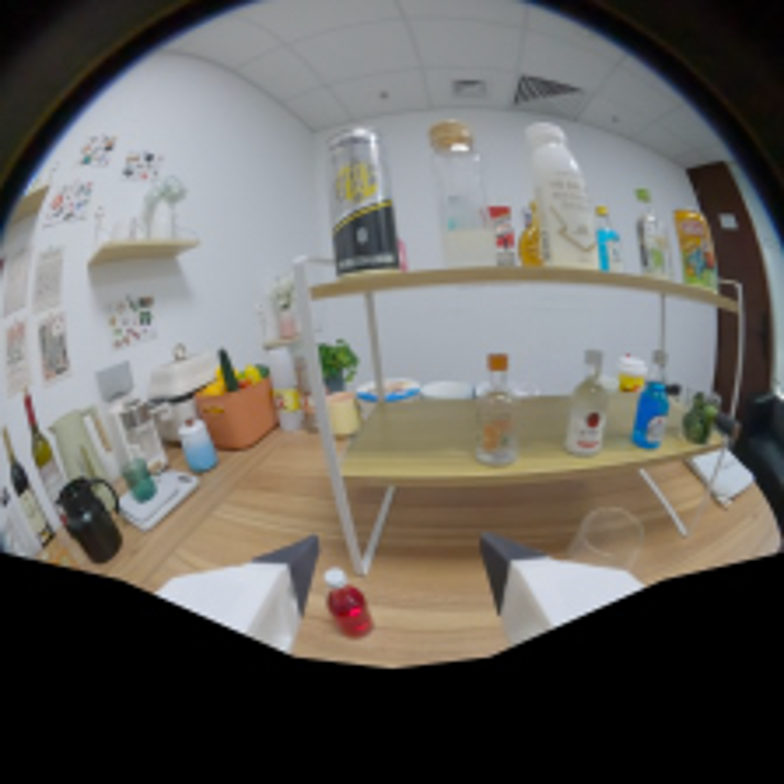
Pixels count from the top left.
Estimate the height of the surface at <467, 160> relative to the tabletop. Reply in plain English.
Its height is 42.7 centimetres.
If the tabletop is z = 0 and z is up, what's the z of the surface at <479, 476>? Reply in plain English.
Its height is 15.8 centimetres.
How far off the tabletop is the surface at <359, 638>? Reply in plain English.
It's 0.0 centimetres up.
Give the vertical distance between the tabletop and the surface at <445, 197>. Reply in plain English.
It's 39.1 centimetres up.
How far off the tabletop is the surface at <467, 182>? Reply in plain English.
It's 40.4 centimetres up.
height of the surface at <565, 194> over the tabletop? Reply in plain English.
It's 39.4 centimetres up.
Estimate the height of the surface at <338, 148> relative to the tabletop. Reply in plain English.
Its height is 45.3 centimetres.
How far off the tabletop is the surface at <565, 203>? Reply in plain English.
Its height is 38.5 centimetres.
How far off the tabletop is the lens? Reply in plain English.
The camera is at 31.2 centimetres.
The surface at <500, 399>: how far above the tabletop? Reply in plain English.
It's 22.2 centimetres up.
